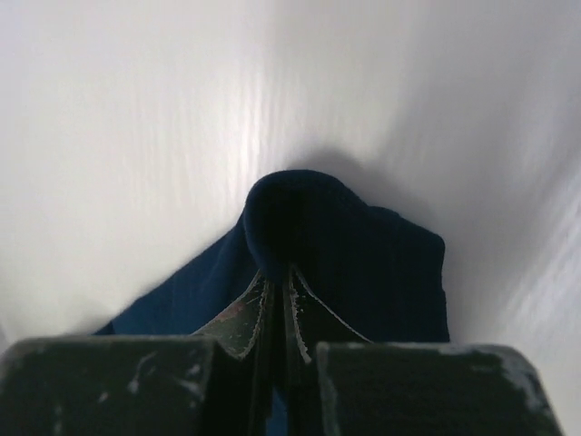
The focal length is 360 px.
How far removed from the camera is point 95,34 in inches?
5.84

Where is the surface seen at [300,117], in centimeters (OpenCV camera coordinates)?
(0.4, -3.5, 11.9)

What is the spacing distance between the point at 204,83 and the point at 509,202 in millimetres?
110

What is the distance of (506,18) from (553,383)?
0.110 meters

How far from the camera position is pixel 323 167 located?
12.2 cm

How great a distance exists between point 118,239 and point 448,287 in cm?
17.2

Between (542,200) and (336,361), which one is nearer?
(336,361)

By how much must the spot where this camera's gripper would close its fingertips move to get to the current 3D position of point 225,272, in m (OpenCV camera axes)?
(-0.026, 0.003, 0.013)

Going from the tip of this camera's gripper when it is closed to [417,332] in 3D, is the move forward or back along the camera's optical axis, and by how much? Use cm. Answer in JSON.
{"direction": "back", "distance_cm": 2.4}

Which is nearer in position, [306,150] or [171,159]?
[306,150]

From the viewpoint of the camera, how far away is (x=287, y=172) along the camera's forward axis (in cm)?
12.7

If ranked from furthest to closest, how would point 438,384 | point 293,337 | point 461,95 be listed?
1. point 461,95
2. point 293,337
3. point 438,384

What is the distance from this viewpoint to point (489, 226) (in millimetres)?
104

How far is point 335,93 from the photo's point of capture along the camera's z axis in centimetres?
11.1

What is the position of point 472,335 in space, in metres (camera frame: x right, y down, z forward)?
(0.062, 0.039, 0.120)

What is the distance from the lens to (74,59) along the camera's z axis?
160mm

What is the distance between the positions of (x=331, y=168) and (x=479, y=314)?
0.226ft

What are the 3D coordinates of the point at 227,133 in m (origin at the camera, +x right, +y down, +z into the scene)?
(-0.024, -0.034, 0.136)

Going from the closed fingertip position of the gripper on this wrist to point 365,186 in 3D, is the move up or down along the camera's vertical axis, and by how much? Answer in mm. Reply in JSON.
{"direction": "up", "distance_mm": 32}

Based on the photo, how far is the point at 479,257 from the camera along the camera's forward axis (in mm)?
109

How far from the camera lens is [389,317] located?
128 millimetres

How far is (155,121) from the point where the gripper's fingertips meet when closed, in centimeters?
8.3

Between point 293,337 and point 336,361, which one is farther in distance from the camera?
point 293,337

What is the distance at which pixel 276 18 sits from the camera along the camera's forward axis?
0.110 meters

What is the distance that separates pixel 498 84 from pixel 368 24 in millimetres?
38

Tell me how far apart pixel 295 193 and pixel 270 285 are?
0.034 m

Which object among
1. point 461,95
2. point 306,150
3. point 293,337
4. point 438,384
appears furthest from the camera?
point 306,150
